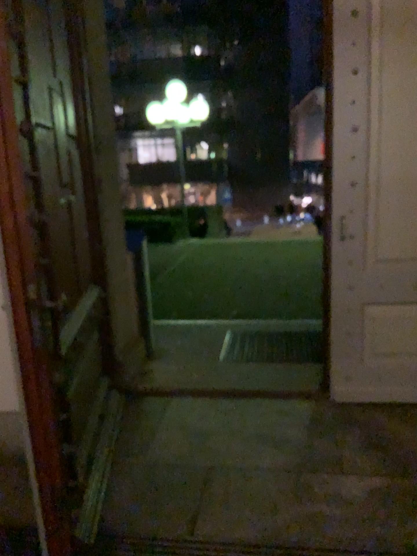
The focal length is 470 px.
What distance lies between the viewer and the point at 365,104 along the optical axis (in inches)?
104

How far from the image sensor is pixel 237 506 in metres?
2.12

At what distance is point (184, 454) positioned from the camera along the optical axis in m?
2.54

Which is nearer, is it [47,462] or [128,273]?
[47,462]

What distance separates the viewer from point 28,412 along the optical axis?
1704 mm

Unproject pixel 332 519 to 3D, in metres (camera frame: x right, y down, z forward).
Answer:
(0.54, 1.06, 2.03)

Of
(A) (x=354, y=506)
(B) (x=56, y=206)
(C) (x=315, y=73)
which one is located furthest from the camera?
(C) (x=315, y=73)

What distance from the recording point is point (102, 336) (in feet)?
10.5

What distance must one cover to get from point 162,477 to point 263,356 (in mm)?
1587

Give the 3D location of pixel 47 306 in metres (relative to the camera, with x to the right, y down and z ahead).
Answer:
(-0.58, 0.13, 1.72)

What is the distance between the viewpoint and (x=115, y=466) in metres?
2.44

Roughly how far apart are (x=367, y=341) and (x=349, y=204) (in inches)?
33.9

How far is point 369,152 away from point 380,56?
0.51 metres

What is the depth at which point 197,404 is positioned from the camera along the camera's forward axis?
121 inches

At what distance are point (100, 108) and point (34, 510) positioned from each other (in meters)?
2.38

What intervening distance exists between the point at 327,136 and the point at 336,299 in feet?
3.19

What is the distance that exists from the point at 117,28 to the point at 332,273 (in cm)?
222

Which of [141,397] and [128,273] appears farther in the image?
[128,273]

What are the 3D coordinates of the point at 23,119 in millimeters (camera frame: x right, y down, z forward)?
(-645, -535, 1654)

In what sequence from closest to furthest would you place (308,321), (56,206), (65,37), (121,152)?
(56,206) → (65,37) → (121,152) → (308,321)

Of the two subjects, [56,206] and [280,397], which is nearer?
[56,206]

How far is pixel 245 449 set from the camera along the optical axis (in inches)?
100

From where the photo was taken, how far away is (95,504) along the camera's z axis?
215 centimetres
